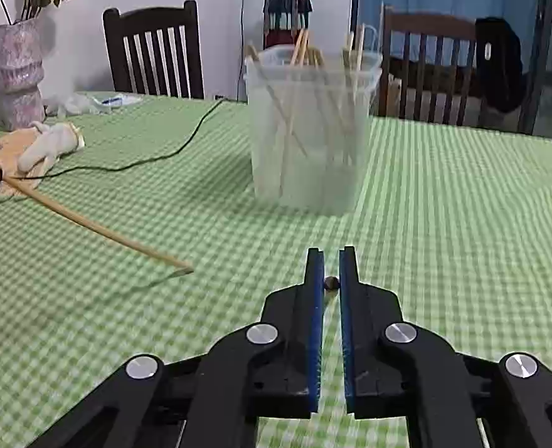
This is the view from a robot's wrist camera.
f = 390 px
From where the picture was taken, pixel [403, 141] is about 25.8 inches away.
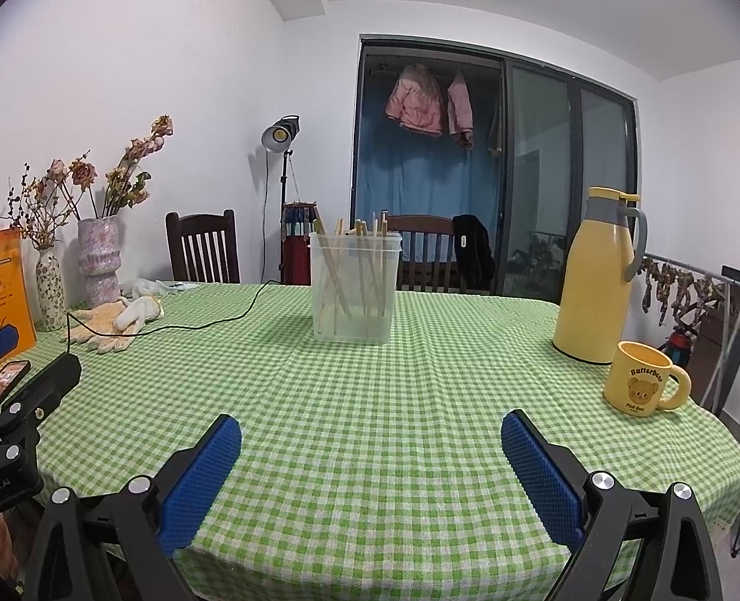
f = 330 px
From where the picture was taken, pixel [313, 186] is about 80.9 inches away.
